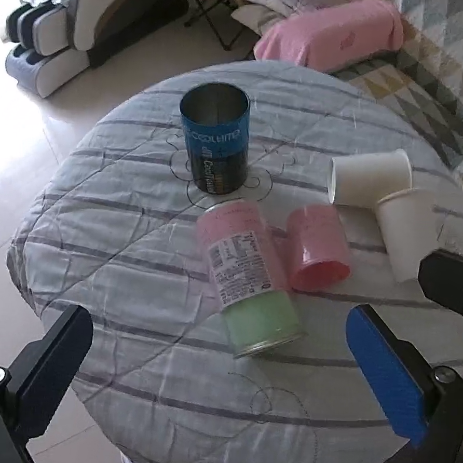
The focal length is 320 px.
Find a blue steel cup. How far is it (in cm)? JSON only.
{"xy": [214, 110], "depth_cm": 29.8}
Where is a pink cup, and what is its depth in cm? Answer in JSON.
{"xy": [317, 246], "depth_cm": 26.8}
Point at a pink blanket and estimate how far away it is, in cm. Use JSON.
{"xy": [323, 40], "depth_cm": 79.4}
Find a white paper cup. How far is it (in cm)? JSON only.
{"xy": [361, 181], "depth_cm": 30.7}
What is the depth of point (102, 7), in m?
1.256
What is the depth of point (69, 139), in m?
1.324
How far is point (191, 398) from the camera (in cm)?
25.7
